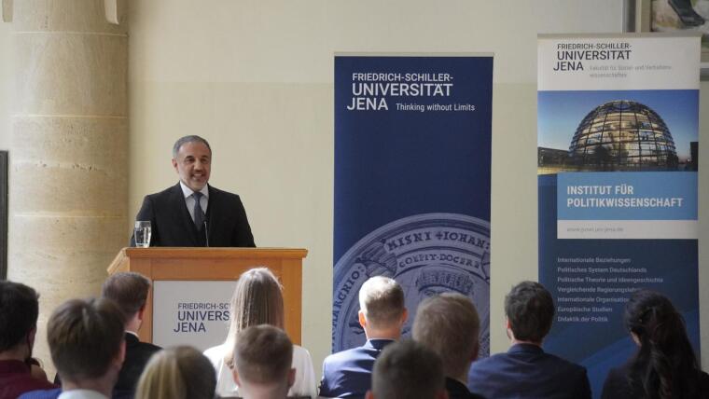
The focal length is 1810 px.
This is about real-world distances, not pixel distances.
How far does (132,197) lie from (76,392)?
32.3 ft

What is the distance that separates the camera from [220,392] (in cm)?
678

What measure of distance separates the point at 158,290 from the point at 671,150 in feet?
11.9

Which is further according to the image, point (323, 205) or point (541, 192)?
point (323, 205)

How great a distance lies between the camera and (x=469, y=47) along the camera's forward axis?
14.3m

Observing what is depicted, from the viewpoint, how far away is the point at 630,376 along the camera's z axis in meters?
6.55

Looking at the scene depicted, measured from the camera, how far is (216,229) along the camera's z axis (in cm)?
975

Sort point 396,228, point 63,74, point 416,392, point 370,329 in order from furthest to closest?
point 63,74, point 396,228, point 370,329, point 416,392

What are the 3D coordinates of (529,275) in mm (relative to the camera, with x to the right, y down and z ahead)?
(1378, 599, 14230)

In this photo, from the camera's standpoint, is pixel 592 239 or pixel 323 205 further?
pixel 323 205

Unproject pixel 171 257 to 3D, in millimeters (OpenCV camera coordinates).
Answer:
(-810, 258, 7983)

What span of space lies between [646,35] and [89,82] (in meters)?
5.23

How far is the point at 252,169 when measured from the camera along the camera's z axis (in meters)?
14.5

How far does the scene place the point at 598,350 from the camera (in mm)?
10358

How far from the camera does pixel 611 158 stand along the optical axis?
10.3 m

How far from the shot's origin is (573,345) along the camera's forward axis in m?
10.4

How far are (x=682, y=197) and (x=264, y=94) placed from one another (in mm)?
4981

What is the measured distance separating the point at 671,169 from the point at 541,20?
4.11 m

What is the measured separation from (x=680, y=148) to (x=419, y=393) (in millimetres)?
6322

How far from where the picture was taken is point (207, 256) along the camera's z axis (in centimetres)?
799

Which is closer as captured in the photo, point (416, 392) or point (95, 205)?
point (416, 392)

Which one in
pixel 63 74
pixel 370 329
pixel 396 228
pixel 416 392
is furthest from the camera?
pixel 63 74

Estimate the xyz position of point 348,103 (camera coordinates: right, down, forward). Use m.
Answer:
(-0.03, -0.53, 10.08)
